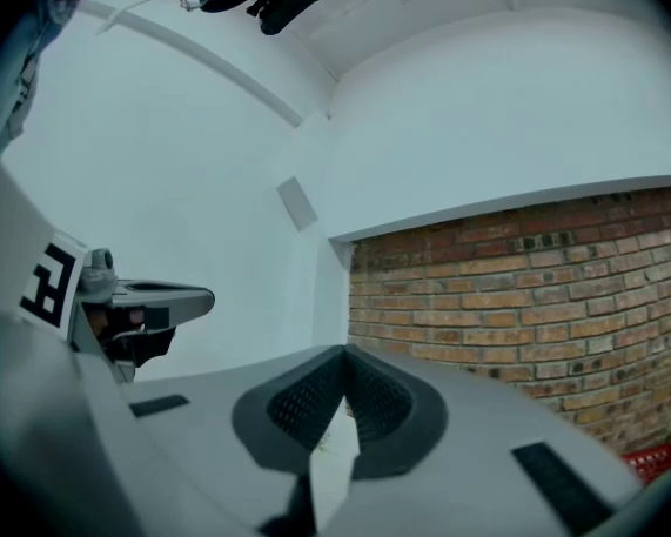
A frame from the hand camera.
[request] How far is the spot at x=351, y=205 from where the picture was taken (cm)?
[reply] roughly 72.0 centimetres
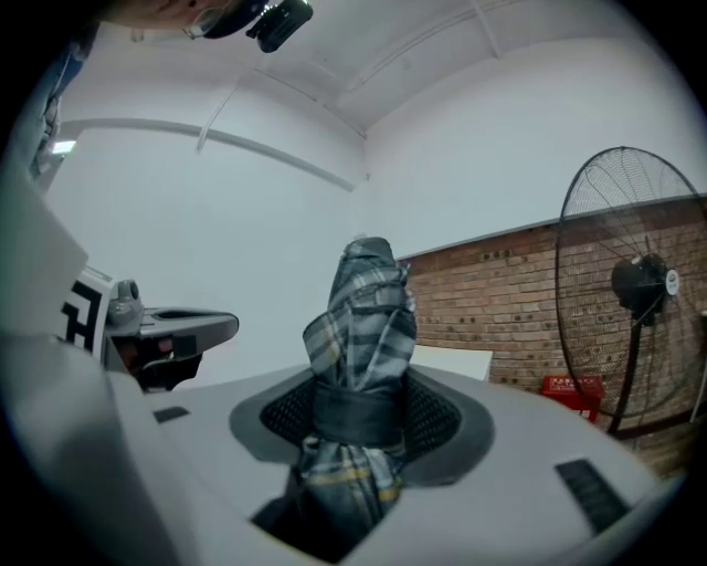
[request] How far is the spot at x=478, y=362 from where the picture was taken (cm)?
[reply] roughly 66.9 centimetres
